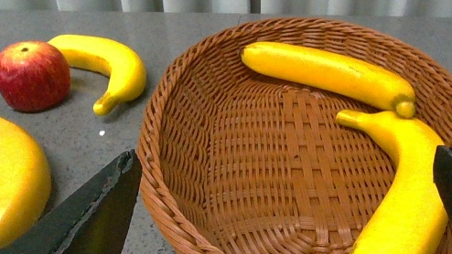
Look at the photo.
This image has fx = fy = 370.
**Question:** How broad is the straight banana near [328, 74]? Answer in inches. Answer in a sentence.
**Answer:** The straight banana near [328, 74] has a width of 1.6 inches.

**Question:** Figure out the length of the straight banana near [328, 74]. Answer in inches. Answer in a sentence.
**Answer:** Measured end to end, the straight banana near [328, 74] is approximately 7.0 inches.

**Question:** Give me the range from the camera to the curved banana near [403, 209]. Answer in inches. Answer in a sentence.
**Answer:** Looking through the camera, the curved banana near [403, 209] is about 8.3 inches away.

